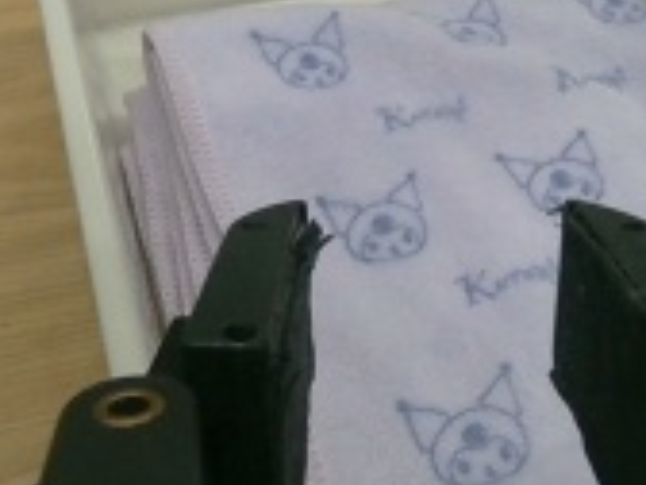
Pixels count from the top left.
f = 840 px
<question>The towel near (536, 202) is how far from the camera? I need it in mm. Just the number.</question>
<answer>223</answer>
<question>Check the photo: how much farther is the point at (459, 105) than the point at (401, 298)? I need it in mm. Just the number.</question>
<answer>36</answer>
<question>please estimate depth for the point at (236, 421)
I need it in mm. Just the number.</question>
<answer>77</answer>
